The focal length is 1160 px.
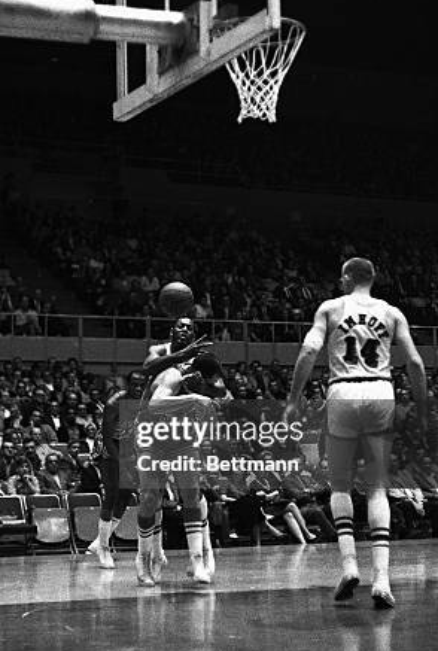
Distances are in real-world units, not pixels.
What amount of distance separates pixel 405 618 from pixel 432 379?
16.9 meters

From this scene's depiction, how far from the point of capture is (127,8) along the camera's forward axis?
8.37m

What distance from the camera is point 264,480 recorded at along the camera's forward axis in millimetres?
15219

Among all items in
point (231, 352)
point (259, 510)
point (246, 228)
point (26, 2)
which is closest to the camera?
point (26, 2)

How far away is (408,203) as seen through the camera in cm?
3154

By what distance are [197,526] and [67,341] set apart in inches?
554

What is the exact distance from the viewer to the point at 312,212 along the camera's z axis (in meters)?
30.9

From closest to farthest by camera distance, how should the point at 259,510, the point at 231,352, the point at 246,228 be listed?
the point at 259,510
the point at 231,352
the point at 246,228

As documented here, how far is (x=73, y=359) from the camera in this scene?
20.8m

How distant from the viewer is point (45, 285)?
998 inches

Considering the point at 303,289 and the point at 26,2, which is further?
the point at 303,289

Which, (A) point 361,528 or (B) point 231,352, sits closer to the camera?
(A) point 361,528

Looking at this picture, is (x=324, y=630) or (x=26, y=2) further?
(x=26, y=2)

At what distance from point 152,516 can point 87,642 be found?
286cm

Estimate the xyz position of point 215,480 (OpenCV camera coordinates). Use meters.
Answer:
(-0.05, 2.02, 15.19)

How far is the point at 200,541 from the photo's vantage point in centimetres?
848

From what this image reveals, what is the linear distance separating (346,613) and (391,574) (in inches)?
117

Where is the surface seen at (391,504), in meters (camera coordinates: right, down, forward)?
(2.36, 2.46, 16.13)

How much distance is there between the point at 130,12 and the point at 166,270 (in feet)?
56.8

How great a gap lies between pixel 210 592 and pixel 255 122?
24487mm

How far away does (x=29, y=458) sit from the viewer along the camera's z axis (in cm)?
1554

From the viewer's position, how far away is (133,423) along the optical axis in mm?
11749

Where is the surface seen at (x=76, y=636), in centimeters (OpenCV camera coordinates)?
(-70, 153, 575)
